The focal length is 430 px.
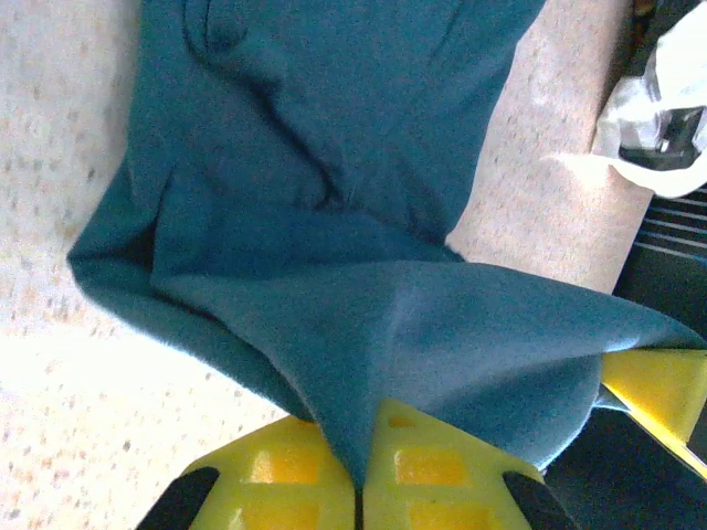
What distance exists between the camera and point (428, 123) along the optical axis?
25.8 cm

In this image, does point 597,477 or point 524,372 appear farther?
point 597,477

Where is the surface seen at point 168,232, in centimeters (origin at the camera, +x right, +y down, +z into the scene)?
(-7.6, -1.3, 17.6)

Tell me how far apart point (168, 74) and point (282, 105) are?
49 millimetres

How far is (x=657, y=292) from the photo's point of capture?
23.31 inches

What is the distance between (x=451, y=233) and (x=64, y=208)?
24.2 cm

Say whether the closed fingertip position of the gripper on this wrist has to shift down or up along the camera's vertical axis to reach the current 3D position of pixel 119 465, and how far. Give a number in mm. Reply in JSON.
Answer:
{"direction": "down", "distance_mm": 65}

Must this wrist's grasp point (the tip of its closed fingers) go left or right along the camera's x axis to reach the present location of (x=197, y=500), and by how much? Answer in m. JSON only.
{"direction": "left", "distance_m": 0.022}

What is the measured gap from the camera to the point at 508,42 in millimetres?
277

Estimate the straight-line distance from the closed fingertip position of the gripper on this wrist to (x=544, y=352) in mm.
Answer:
90

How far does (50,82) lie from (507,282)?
0.18m

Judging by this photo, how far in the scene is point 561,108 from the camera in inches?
14.52

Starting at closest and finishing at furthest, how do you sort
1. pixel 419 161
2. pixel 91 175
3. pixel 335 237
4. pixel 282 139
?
1. pixel 91 175
2. pixel 282 139
3. pixel 335 237
4. pixel 419 161

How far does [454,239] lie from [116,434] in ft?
0.81

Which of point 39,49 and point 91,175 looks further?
point 91,175

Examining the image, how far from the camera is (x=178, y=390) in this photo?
0.22 meters

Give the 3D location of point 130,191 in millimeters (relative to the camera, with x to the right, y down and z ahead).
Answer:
(-88, -29, 168)

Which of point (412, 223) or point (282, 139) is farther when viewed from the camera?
point (412, 223)

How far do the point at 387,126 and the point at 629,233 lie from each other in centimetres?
48.6

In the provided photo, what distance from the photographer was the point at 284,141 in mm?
207

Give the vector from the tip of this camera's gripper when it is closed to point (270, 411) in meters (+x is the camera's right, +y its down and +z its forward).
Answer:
(-0.052, 0.055, 0.168)

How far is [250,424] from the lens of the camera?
0.834ft

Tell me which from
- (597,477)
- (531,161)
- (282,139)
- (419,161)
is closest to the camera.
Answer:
(282,139)

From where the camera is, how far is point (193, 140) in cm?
18.1

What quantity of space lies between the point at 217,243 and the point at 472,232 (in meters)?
0.21

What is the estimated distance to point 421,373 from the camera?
0.427 feet

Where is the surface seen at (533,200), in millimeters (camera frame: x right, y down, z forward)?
(161, -58, 385)
